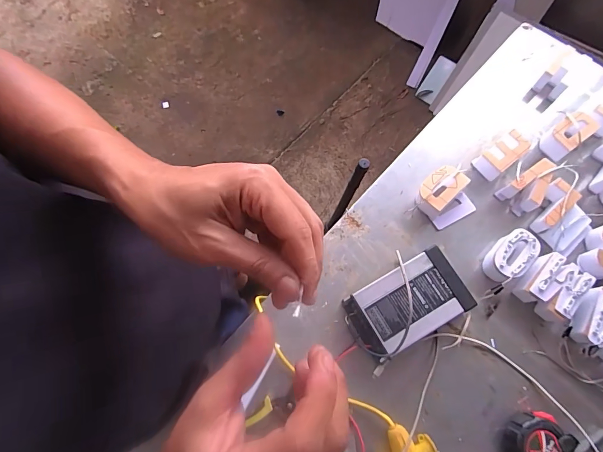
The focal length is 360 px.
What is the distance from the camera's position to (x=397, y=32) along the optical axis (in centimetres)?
167.8

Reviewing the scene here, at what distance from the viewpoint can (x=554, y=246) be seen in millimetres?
607

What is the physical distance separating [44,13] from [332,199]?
1.768m

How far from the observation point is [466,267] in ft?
2.045

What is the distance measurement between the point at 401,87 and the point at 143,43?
1.237 m

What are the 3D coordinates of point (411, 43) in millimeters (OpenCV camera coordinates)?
(510, -840, 1660)

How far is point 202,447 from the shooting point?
0.193 metres

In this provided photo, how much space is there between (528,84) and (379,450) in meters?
0.765

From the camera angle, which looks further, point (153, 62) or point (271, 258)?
point (153, 62)

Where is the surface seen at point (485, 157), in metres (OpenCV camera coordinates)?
(0.332, -0.123, 0.645)

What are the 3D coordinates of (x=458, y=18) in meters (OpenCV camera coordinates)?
(0.661, -0.870, 1.507)

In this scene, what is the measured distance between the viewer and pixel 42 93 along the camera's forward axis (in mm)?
292

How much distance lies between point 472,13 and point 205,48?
1182mm

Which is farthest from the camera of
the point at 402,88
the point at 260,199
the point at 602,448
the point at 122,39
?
the point at 122,39

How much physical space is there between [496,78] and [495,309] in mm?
509

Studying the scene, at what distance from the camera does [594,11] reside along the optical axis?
1.262 meters

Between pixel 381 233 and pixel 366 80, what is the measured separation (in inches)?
47.74

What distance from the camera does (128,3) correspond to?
1.876 metres

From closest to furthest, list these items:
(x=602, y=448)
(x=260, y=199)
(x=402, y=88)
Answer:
(x=260, y=199), (x=602, y=448), (x=402, y=88)

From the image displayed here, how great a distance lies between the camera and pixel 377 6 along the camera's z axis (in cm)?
170.9

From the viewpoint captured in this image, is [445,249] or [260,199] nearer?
[260,199]

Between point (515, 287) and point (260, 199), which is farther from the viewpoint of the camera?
point (515, 287)

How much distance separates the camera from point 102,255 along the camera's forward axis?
0.946 feet
